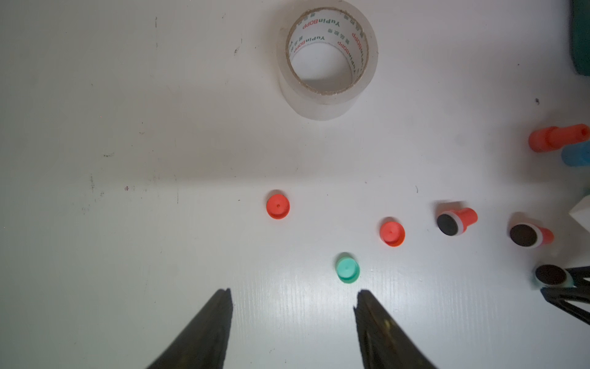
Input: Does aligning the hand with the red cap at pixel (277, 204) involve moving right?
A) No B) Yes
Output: A)
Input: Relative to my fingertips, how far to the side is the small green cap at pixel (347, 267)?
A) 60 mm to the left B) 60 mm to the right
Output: B)
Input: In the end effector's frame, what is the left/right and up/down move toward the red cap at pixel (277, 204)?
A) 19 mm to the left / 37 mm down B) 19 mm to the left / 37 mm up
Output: A)
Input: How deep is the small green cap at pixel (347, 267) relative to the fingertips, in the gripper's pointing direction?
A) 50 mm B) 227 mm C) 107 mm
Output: C)
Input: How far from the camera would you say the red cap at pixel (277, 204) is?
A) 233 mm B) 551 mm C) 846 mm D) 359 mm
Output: A)
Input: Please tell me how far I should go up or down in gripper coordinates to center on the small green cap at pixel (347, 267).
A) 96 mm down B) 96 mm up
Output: A)
